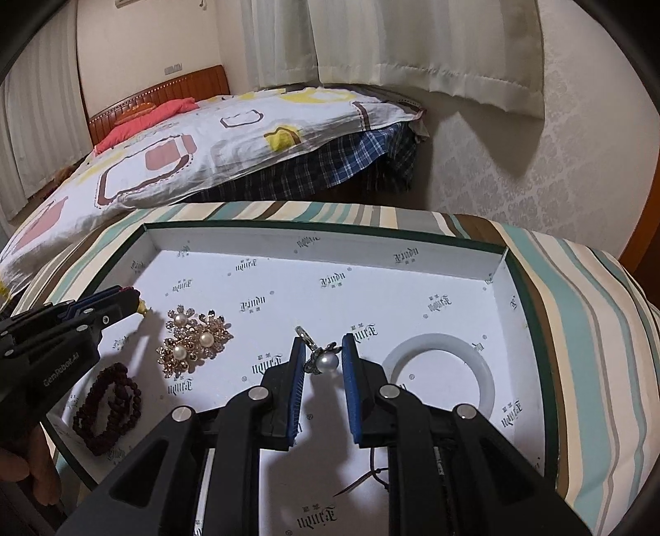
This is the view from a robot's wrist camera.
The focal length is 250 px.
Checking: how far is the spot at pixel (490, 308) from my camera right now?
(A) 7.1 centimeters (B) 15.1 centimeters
B
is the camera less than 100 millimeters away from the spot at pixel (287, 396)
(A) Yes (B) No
A
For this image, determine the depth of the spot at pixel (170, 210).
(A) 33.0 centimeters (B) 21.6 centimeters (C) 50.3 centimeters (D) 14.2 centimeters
A
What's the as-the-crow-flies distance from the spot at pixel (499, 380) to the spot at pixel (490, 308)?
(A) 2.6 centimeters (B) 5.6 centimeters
B
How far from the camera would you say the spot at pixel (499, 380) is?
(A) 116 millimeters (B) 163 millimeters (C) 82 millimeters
A
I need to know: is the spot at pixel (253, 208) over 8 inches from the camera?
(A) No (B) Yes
B
